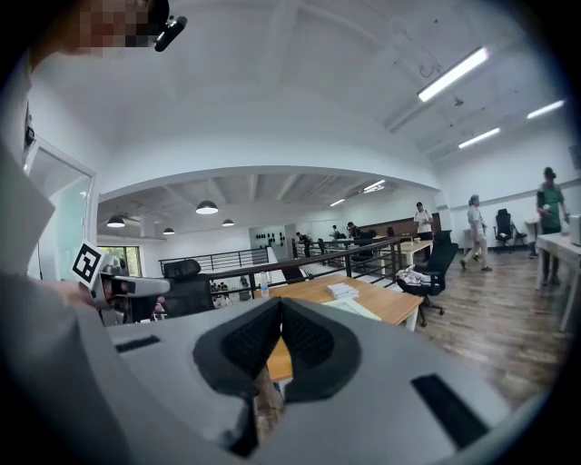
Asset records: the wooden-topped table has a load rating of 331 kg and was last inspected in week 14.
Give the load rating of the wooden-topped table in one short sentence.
The wooden-topped table has a load rating of 331 kg.
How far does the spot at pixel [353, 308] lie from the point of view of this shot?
67 cm.
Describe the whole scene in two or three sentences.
A gripper with dark fingers is in the foreground of a bright, white-walled open office with a wood-look floor. Beyond it are a wooden-topped table with papers on it, black office chairs and dark railings. Several people are standing or walking in the background, under long ceiling lights and hanging lamps.
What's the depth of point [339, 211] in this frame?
778 cm.
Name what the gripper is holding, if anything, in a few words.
Nothing; its jaws are empty.
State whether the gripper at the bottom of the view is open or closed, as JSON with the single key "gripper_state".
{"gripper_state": "closed"}
